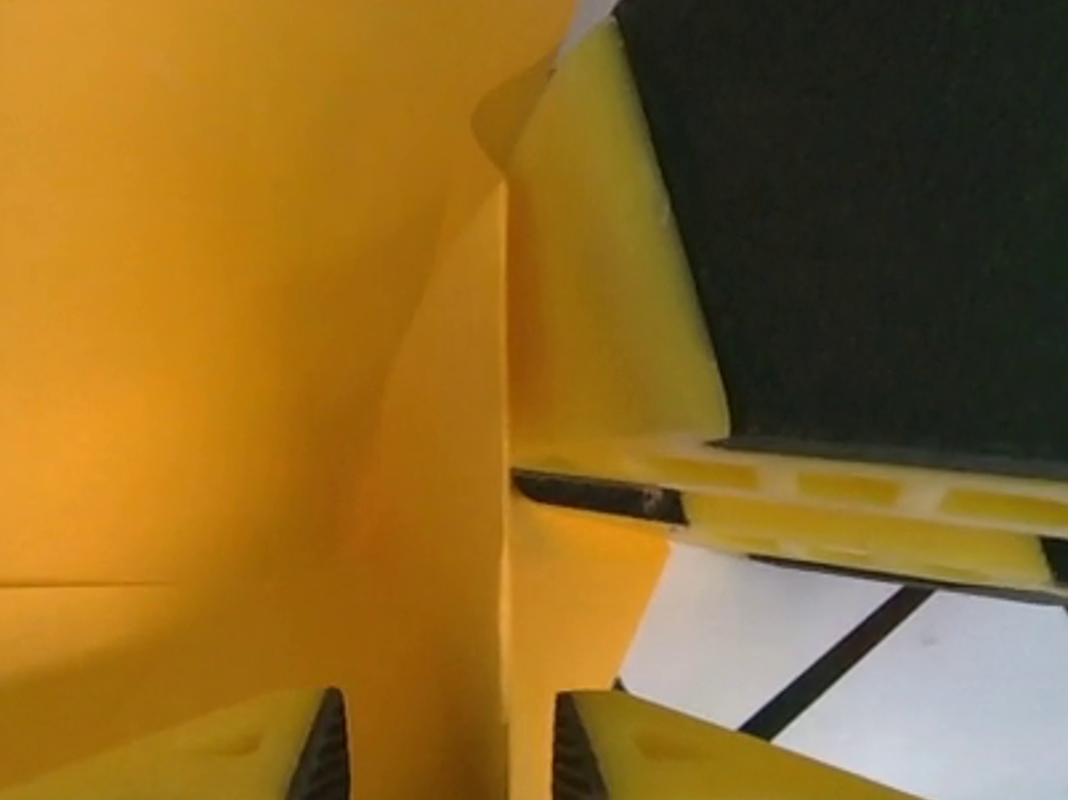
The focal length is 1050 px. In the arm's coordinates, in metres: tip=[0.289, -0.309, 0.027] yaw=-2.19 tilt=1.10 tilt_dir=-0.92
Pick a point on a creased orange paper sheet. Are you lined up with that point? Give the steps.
Creased orange paper sheet: pixel (203, 200)
Spot straight below the gripper: (451, 737)
Offset right in the picture: about -0.024 m
Offset up in the picture: about 0.064 m
Picture right, in the arm's axes = (cos(yaw), sin(yaw)) = (cos(-2.19), sin(-2.19)) = (-0.580, -0.814)
Picture up, in the arm's axes = (-sin(yaw), cos(yaw)) = (0.814, -0.580)
Move = offset right * picture right + offset up * picture up = -0.024 * (-0.580, -0.814) + 0.064 * (0.814, -0.580) = (0.066, -0.018) m
Goal = tip + move = (0.289, -0.309) + (0.066, -0.018) = (0.355, -0.327) m
Length of the move = sqrt(0.066^2 + (-0.018)^2) = 0.068 m
Lined up (within 0.02 m)? 0.068 >= 0.02, so no
